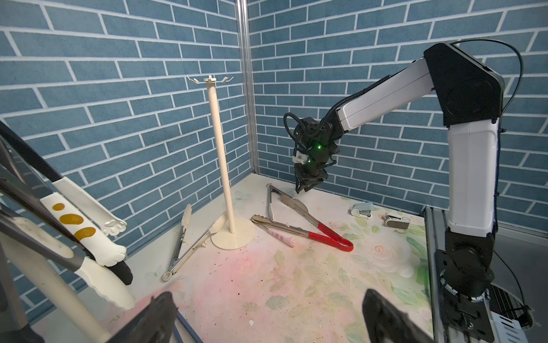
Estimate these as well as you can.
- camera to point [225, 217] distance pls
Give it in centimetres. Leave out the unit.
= 60.8
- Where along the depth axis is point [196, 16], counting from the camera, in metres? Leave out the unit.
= 0.596
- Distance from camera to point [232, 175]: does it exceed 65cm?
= yes
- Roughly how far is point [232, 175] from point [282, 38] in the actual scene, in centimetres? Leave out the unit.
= 55.8
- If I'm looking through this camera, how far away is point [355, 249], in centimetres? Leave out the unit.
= 53.7
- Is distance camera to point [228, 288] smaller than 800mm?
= yes
